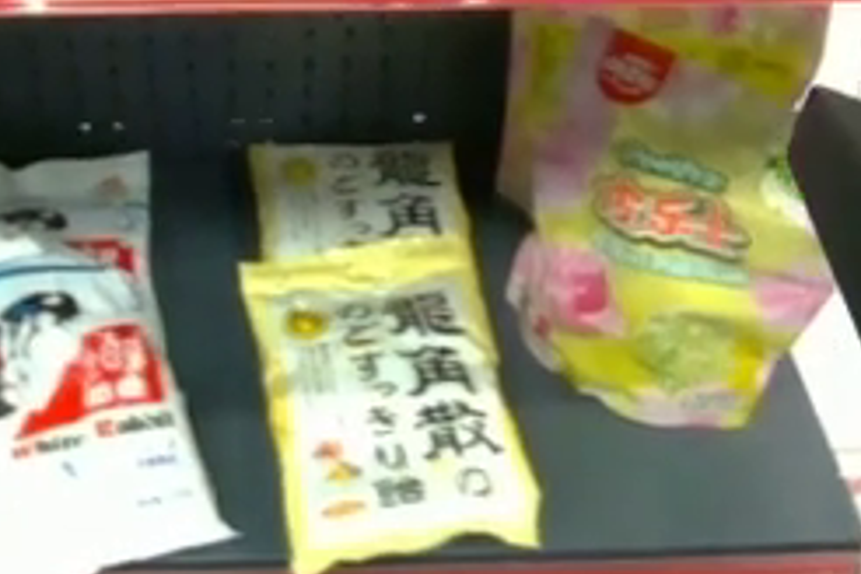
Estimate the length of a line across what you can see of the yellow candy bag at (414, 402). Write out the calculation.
Physical size ~ 11.6 cm
Edge pixels: (273, 427), (498, 388)
Apparent size = sqrt((498 - 273)**2 + (427 - 388)**2) = 228 px
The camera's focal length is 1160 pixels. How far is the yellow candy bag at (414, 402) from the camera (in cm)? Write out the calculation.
Depth = focal length * physical size / apparent size = 1160 * 11.6 / 228 = 59.0 cm
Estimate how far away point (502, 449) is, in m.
0.56
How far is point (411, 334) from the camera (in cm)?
60.4
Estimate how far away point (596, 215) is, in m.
0.56
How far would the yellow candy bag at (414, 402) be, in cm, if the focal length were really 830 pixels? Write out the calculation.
Depth = focal length * physical size / apparent size = 830 * 11.6 / 228 = 42.2 cm
